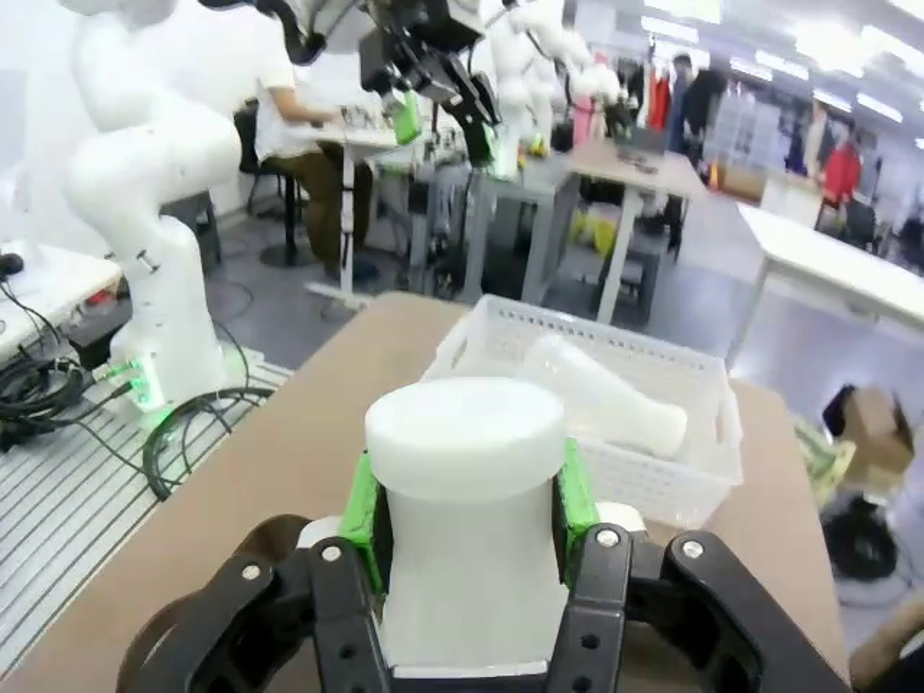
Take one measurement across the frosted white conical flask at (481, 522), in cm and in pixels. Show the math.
Actual size ~ 3.9 cm
Edges: (391, 524), (550, 522)
Size in pixels = sqrt((550 - 391)**2 + (524 - 522)**2) = 159 px
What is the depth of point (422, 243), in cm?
241.2
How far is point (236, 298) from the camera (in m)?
2.447
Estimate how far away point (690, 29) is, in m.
4.256
